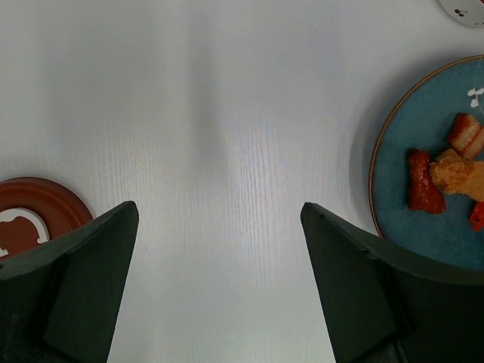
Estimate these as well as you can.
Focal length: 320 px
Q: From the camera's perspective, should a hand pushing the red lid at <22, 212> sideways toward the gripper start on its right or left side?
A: left
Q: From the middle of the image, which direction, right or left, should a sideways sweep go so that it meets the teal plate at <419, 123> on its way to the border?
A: right
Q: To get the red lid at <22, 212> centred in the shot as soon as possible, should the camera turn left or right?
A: left
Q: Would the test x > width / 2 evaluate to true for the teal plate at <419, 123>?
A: yes
